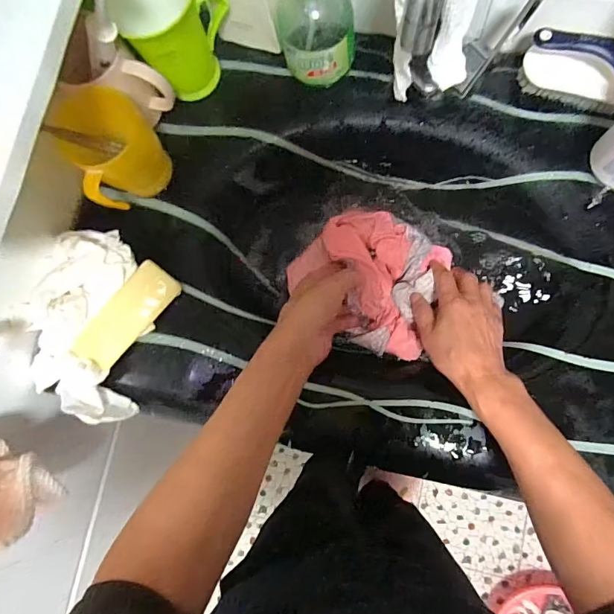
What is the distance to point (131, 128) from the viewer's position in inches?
18.94

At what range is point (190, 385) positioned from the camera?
0.513 m

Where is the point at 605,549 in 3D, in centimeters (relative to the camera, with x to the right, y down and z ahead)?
(22.5, 18.2, 29.3)

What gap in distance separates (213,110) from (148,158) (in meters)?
0.112

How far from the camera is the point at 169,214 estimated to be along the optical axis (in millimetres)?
534

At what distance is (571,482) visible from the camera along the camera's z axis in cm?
32.1

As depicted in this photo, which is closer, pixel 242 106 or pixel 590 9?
pixel 590 9

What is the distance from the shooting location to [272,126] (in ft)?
1.821

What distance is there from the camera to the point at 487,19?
0.474 metres

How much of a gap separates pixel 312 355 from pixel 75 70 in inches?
15.43

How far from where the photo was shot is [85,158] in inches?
18.37

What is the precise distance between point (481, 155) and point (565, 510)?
1.306 ft

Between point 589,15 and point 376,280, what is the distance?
35.2 cm

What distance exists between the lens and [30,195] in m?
0.503

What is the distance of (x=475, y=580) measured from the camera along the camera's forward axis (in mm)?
1108

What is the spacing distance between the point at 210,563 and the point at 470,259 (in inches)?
16.54

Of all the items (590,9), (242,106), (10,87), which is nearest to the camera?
(10,87)

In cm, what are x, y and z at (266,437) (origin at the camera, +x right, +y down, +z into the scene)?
(-3.4, 11.3, 36.3)

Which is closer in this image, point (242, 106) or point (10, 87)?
point (10, 87)

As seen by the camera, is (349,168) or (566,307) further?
(349,168)

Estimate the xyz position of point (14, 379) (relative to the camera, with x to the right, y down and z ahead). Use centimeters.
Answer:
(-33.2, 8.5, 50.8)

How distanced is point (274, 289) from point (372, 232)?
0.143 metres

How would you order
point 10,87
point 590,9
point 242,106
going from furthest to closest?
point 242,106 > point 590,9 > point 10,87
